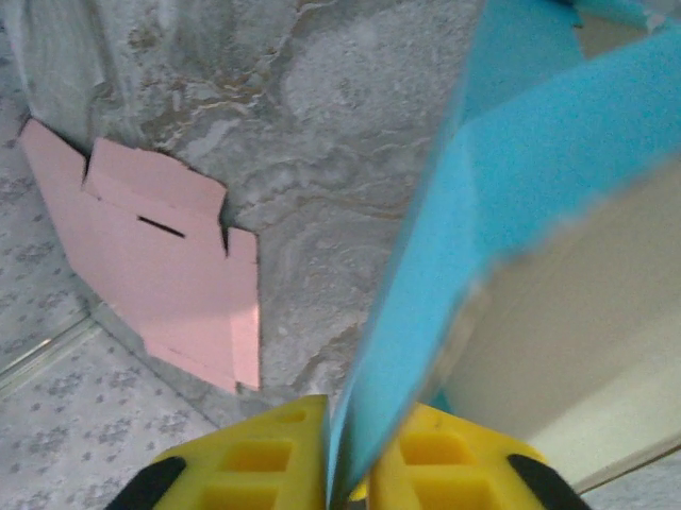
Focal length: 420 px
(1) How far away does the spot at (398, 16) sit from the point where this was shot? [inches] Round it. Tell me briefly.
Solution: Roughly 7 in.
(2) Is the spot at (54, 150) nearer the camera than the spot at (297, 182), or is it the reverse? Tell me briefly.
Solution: Should be the spot at (297, 182).
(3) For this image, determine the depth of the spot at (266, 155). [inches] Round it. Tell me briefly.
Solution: About 11 in.
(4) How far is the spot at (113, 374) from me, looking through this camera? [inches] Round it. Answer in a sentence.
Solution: It's 28 in away.
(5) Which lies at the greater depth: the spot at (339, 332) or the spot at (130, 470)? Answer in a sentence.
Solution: The spot at (130, 470) is the farther one.
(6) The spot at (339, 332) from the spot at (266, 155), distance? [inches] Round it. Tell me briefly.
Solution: Approximately 6 in.
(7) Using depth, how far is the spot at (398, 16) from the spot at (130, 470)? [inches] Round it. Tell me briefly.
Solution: Around 28 in, point to point.
